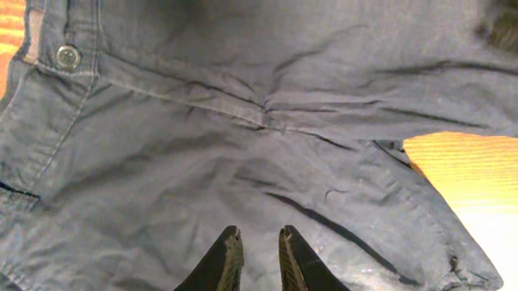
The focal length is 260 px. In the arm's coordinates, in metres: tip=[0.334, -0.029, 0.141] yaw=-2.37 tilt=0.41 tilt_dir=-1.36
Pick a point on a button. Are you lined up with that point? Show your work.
Button: at (68, 56)
Going straight down, the gripper lands at: (222, 163)
Gap right in the picture ~ -0.120 m
Gap up in the picture ~ 0.090 m
Picture right, in the arm's axes = (cos(yaw), sin(yaw)) = (cos(-2.37), sin(-2.37)) = (-0.717, -0.697)
Picture up, in the arm's axes = (-sin(yaw), cos(yaw)) = (0.697, -0.717)
Move = gap right * picture right + gap up * picture up = -0.120 * (-0.717, -0.697) + 0.090 * (0.697, -0.717) = (0.149, 0.019) m
New position = tip + move = (0.334, -0.029) + (0.149, 0.019) = (0.483, -0.010) m
Distance to move = sqrt(0.149**2 + 0.019**2) = 0.150 m
Lined up (within 0.02 m)? 0.150 >= 0.02, so no
